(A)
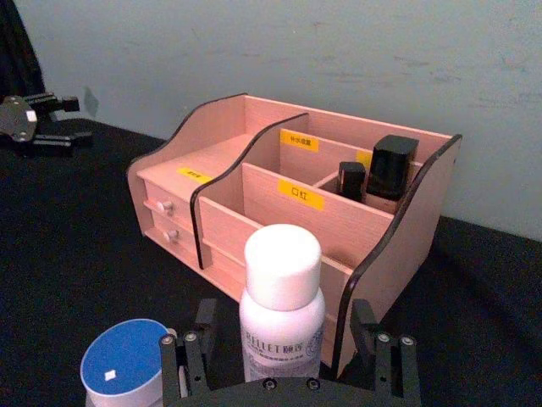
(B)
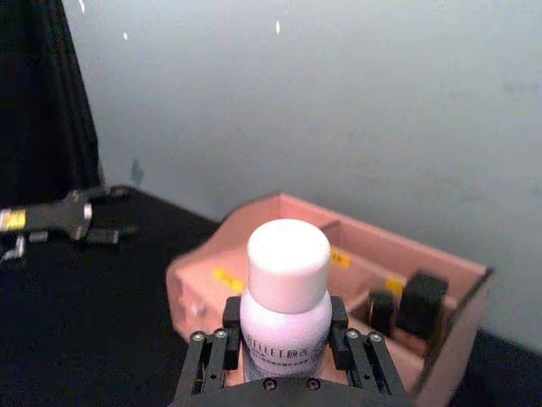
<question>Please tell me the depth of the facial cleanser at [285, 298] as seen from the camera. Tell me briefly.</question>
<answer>About 12.3 cm.</answer>
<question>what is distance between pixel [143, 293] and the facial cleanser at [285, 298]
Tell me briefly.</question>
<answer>Roughly 42.1 cm in a straight line.</answer>
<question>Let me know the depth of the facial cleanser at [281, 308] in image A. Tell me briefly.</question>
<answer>14.4 cm or so.</answer>
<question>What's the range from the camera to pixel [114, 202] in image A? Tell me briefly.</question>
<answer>The camera is 47.5 cm from pixel [114, 202] in image A.</answer>
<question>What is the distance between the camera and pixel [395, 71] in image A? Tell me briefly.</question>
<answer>Estimated at 39.9 cm.</answer>
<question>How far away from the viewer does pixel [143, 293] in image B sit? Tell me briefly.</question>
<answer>That's 48.6 cm.</answer>
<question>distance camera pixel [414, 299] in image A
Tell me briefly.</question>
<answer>31.0 cm or so.</answer>
